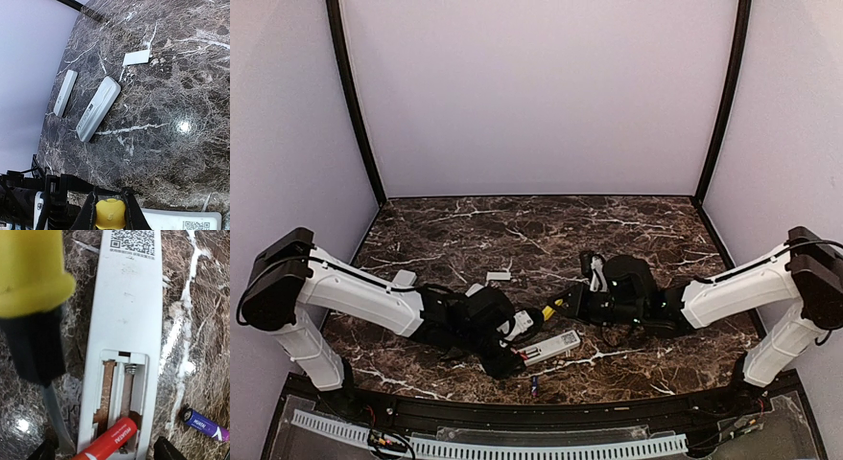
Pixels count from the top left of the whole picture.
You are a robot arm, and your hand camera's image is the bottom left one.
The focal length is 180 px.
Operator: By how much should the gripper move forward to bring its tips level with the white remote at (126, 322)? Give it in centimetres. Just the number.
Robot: 2.1
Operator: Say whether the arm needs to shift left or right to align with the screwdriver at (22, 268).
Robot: left
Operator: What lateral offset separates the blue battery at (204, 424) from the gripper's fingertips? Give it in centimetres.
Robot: right 6.3
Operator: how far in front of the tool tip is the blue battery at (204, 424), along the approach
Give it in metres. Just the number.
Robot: 0.007
